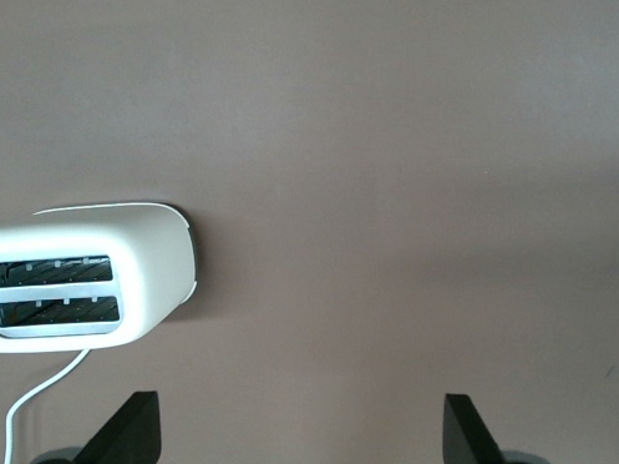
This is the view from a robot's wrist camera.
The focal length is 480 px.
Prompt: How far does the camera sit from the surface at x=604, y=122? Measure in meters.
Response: Looks like 0.557 meters.

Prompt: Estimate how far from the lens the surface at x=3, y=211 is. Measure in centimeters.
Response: 64.0 centimeters from the camera.

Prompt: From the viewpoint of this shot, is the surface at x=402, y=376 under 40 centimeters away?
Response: no

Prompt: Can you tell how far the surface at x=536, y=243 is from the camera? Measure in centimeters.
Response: Roughly 58.9 centimeters.

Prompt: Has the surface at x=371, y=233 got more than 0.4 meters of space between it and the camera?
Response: yes

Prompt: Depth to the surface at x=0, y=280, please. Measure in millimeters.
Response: It's about 501 millimeters away.

